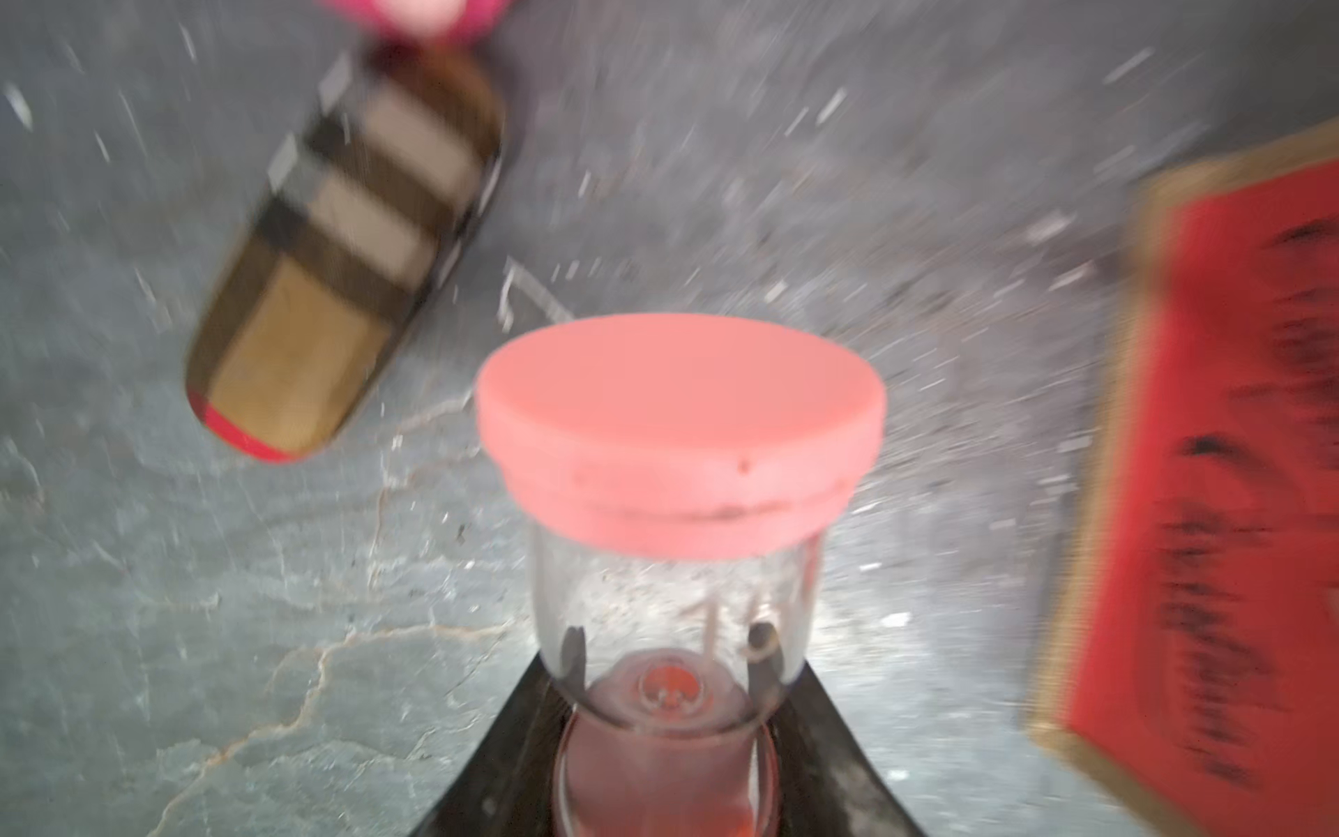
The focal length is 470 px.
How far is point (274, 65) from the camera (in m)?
0.19
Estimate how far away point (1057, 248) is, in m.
0.21
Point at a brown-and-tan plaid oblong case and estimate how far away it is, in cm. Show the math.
Position in the image: (383, 184)
Endpoints: (238, 448), (450, 50)
Apparent span = √((450 − 238)² + (448 − 50)²) = 451 px
True span ≈ 15.2 cm
Depth = focal length × true span / apparent span = 470 × 15.2 / 451 = 15.8 cm
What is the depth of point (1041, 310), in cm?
21.1
